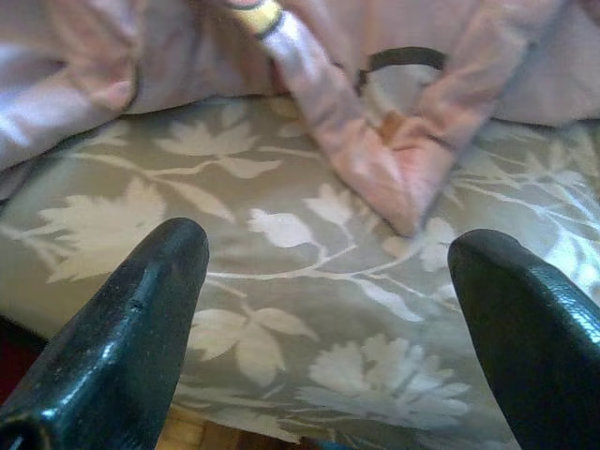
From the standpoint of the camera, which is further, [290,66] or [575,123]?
[575,123]

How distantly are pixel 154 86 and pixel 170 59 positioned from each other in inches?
0.78

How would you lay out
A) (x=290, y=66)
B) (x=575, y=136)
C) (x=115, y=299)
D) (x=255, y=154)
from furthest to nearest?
(x=575, y=136) > (x=255, y=154) > (x=290, y=66) > (x=115, y=299)

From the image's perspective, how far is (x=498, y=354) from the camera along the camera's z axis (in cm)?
8.0

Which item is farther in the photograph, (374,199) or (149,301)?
(374,199)

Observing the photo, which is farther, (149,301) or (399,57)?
(399,57)

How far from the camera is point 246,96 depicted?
0.945 ft

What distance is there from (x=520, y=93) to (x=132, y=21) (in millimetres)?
273

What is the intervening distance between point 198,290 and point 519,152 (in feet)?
0.934

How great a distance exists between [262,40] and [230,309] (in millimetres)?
158

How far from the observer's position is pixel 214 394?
299 millimetres

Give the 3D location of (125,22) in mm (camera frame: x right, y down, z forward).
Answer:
(-105, -119, 223)

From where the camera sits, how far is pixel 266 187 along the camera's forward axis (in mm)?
254

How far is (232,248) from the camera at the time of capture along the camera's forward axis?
23.8 centimetres

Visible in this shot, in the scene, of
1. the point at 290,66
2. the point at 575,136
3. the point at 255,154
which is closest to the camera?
the point at 290,66

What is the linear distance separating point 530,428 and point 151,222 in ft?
0.719

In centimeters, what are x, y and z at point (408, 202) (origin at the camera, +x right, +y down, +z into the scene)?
(6.8, -1.3, 24.2)

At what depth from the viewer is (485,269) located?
0.275 feet

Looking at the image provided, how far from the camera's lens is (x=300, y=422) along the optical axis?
36.1 cm

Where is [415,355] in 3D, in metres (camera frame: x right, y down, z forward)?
(0.071, 0.083, 0.236)

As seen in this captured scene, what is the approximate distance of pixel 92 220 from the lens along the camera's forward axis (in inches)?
9.16

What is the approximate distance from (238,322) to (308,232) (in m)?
0.071

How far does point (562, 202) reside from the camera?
274 millimetres
